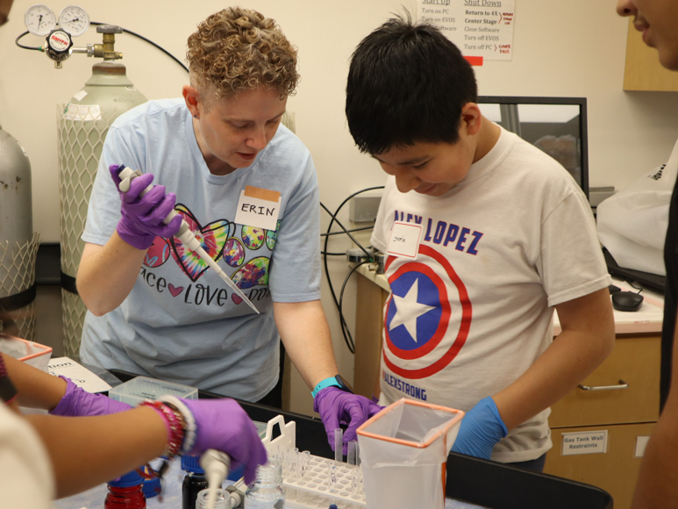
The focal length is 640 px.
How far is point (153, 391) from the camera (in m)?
1.243
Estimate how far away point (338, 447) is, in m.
1.047
